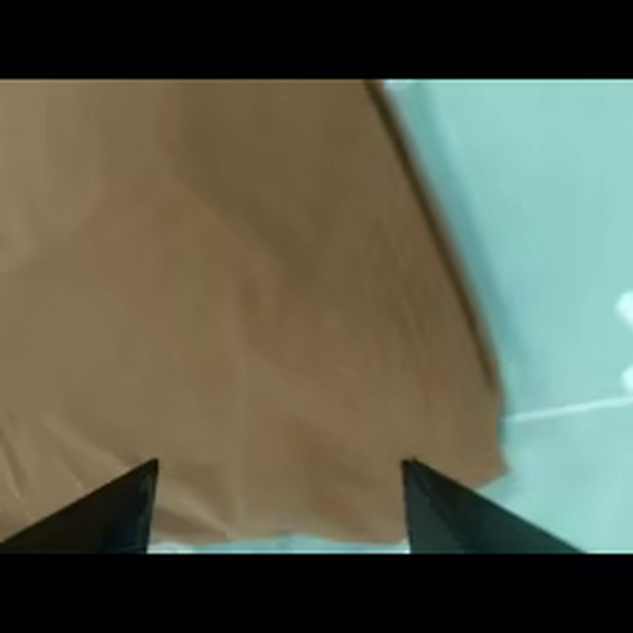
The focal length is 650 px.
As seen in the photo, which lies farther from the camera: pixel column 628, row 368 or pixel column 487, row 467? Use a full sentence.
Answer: For pixel column 628, row 368 versus pixel column 487, row 467, the deeper object is pixel column 487, row 467.
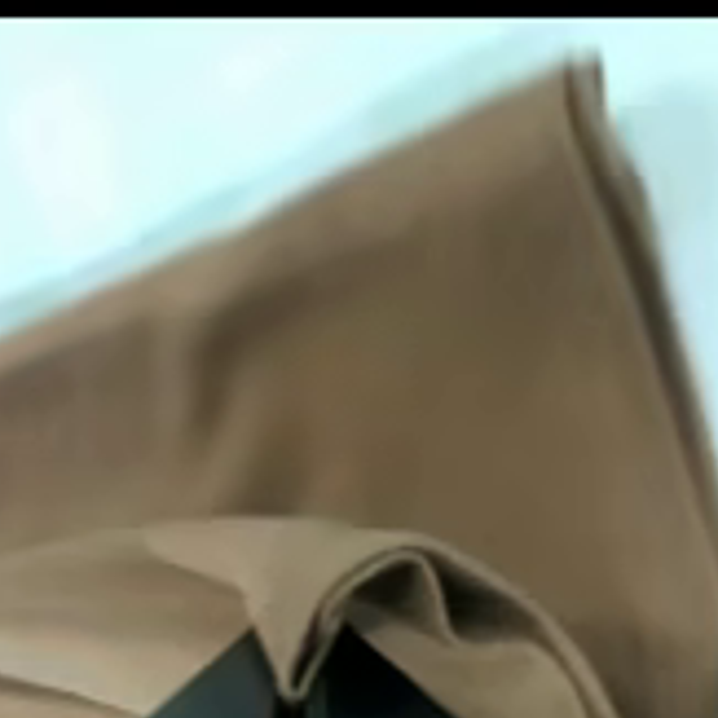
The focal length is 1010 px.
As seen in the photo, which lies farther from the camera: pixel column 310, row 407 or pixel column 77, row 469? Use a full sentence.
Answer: For pixel column 310, row 407 versus pixel column 77, row 469, the deeper object is pixel column 77, row 469.
